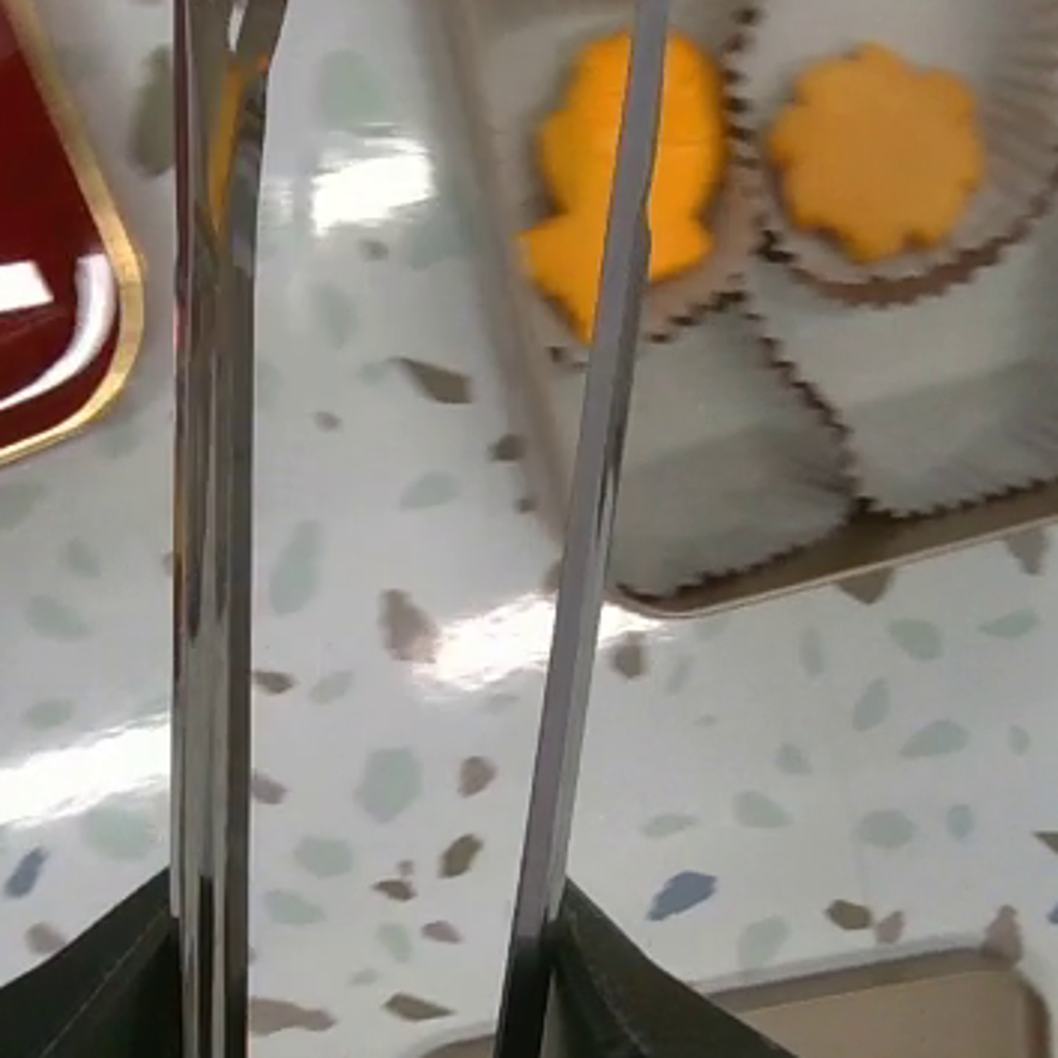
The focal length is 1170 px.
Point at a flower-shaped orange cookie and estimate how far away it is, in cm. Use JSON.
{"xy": [880, 144], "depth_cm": 23.5}
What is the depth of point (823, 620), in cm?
28.8
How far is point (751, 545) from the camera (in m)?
0.260
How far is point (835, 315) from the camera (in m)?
0.251
